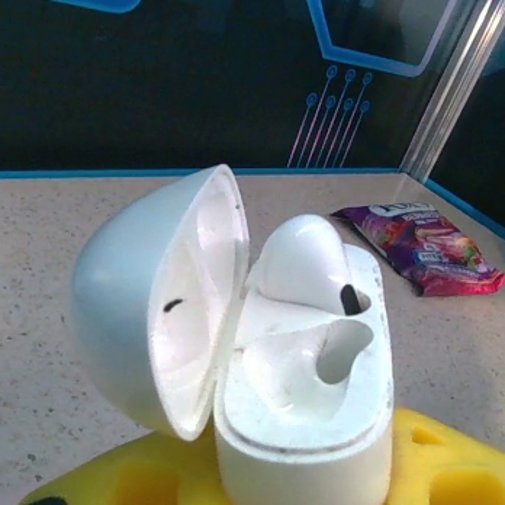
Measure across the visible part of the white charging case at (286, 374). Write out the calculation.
True span ≈ 4.5 cm
Edge pixels: (122, 210), (389, 477)
Span in pixels = √((389 − 122)² + (477 − 210)²) = 378 px
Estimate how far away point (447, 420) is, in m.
0.404
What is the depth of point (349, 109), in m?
0.778
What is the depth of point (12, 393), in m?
0.293
